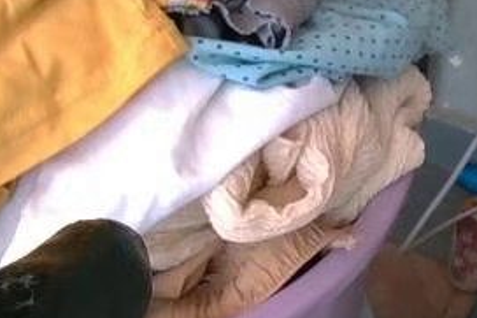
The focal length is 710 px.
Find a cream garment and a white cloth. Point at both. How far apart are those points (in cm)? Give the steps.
Cream garment: pixel (327, 167), depth ≈ 29.4 cm
White cloth: pixel (190, 127), depth ≈ 28.4 cm
Difference in the image plane ≈ 5.7 cm
Depth difference = 29.4 − 28.4 = 1.0 cm
Straight-line distance = √(difference in the image plane² + depth difference²) = √(5.7² + 1.0²) = 5.8 cm
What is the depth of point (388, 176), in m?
0.345
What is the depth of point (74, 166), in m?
0.278
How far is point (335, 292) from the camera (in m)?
0.324
